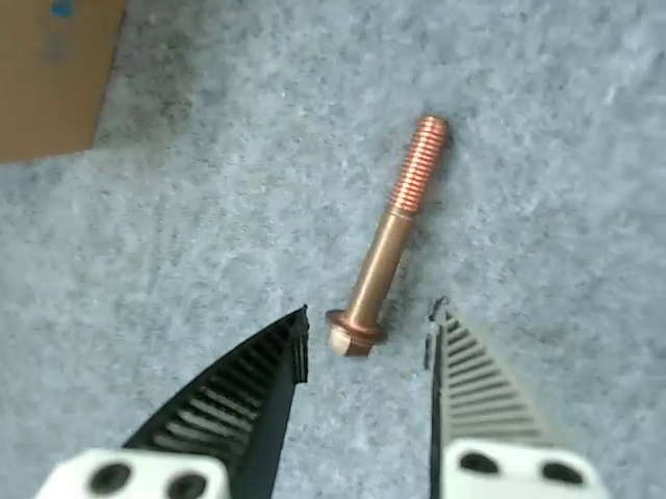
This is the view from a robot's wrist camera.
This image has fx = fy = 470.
In three-dimensional space, how far apart are the surface at (x=379, y=147) and the copper bolt at (x=387, y=238), in m? Digits only. Answer: 0.028
distance camera the surface at (x=214, y=298)
(in m) Digits only. Answer: 0.173
the camera and the grey worktop at (x=583, y=155) less than 0.06 m apart? Answer: no
What distance separates the surface at (x=633, y=113) from the camera, in m? Digits only. Answer: 0.123
depth check: the surface at (x=379, y=147) beyond the surface at (x=21, y=470)? Answer: no
